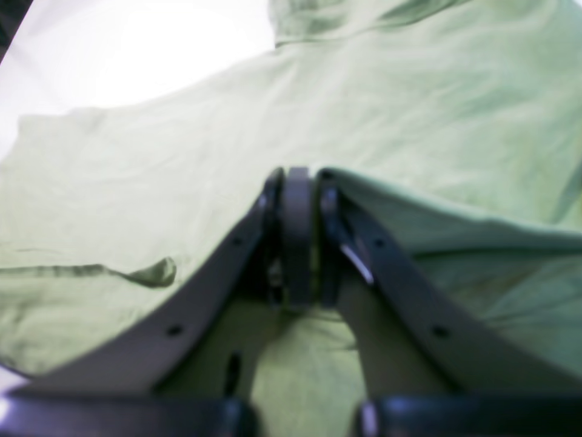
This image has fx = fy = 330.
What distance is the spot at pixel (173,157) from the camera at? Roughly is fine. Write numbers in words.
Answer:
Twenty-nine centimetres
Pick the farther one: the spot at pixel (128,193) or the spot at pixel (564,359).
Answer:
The spot at pixel (128,193)
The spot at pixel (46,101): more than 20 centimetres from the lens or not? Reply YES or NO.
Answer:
YES
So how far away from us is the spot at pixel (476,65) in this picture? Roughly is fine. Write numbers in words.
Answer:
Nineteen centimetres
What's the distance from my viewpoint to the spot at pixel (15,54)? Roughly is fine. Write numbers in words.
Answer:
Fifty-nine centimetres
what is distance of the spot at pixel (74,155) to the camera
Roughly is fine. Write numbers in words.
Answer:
Thirty-seven centimetres
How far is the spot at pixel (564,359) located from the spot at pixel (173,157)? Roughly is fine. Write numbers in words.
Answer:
Twenty-nine centimetres
